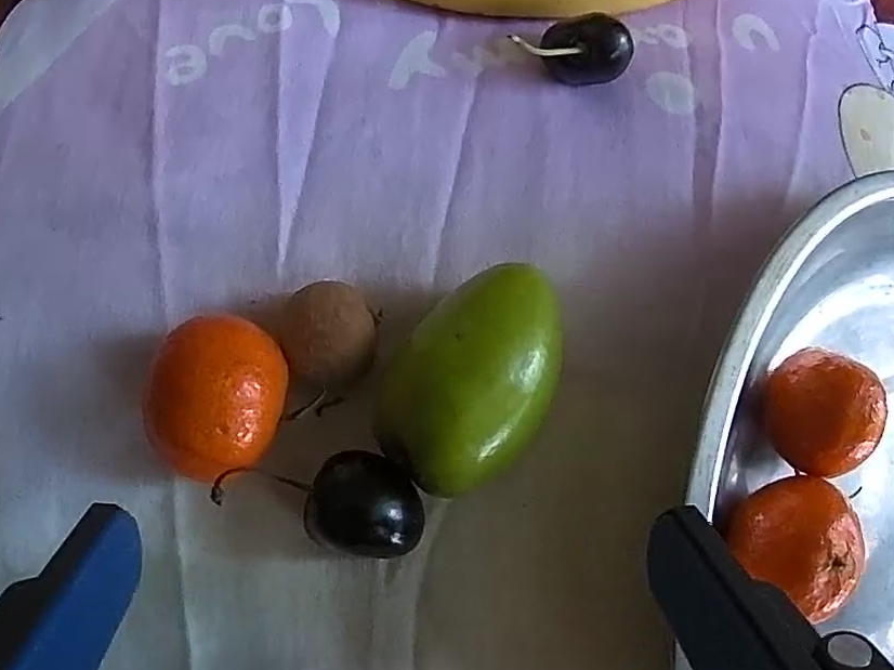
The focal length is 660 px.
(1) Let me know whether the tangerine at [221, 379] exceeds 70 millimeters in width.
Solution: no
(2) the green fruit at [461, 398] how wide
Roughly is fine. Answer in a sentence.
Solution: The real width of the green fruit at [461, 398] is roughly 35 millimeters.
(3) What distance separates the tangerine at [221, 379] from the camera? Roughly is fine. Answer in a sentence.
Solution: In camera coordinates, the tangerine at [221, 379] has a depth of 132 millimeters.
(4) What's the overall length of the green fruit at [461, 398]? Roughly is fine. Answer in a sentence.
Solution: Lengthwise, the green fruit at [461, 398] comes in at around 51 millimeters.
